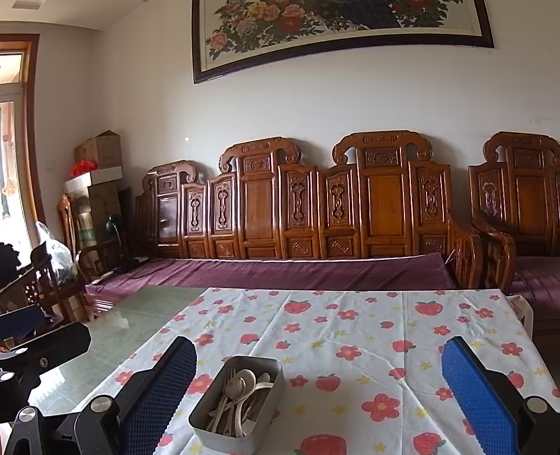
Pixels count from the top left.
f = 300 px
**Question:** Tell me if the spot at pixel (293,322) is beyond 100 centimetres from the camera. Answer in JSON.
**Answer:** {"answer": false}

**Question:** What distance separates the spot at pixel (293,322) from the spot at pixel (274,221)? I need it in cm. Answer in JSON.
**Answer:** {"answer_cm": 96.2}

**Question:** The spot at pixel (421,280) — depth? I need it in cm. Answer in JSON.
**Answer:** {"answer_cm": 112.3}

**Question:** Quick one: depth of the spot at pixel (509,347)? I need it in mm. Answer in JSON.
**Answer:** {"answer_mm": 496}

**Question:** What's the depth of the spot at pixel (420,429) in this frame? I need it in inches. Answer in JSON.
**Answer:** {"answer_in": 14.8}

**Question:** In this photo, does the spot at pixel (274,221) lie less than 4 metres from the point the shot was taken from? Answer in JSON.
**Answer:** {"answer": true}

